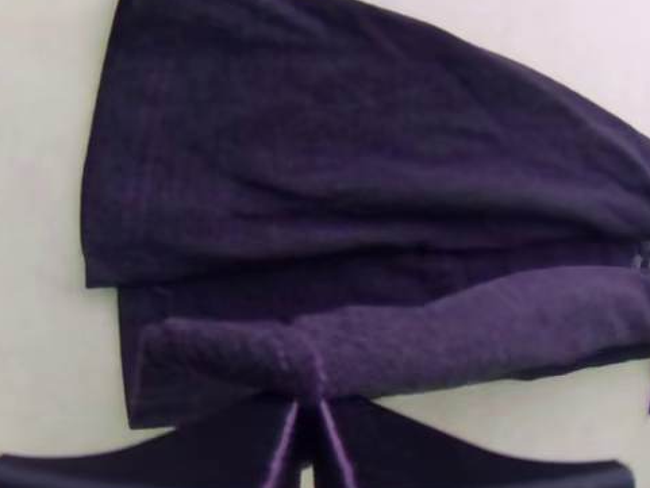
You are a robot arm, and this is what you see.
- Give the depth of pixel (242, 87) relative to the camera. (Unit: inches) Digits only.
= 8.0
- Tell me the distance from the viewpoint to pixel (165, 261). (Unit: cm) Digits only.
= 20.3
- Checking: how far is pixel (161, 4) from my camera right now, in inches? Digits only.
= 7.2
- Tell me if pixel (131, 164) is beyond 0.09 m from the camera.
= yes
